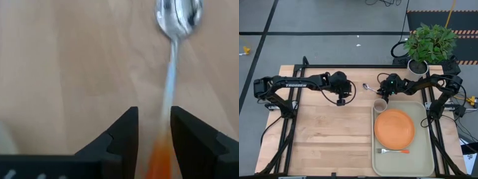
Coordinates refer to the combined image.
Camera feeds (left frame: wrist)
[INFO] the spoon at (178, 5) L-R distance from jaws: 21 mm to the right
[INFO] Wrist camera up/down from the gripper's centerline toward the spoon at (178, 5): up
